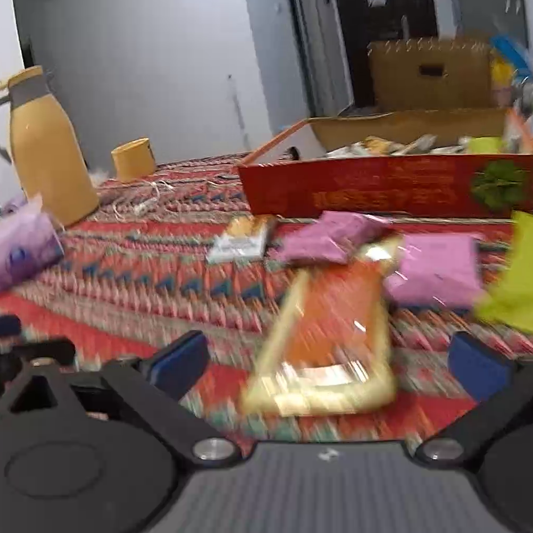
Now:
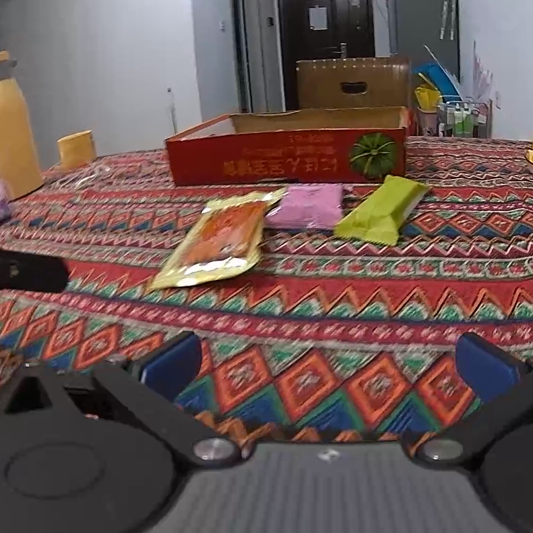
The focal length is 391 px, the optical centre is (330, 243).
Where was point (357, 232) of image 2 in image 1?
[500, 313]
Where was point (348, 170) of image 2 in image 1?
[468, 202]
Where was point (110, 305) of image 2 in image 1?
hidden
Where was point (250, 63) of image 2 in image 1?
[310, 43]
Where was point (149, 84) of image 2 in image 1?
[208, 72]
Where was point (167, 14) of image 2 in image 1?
[219, 1]
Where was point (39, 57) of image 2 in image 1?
[89, 54]
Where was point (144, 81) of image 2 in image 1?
[203, 70]
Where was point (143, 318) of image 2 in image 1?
hidden
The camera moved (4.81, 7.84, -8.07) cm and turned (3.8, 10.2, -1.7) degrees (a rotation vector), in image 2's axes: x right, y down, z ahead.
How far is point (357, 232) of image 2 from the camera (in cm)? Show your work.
In image 1: (500, 313)
Lens distortion: too large to triangulate
Depth ~ 34.0 cm
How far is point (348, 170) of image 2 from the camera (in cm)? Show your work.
In image 1: (468, 202)
Lens distortion: too large to triangulate
Depth ~ 47.4 cm
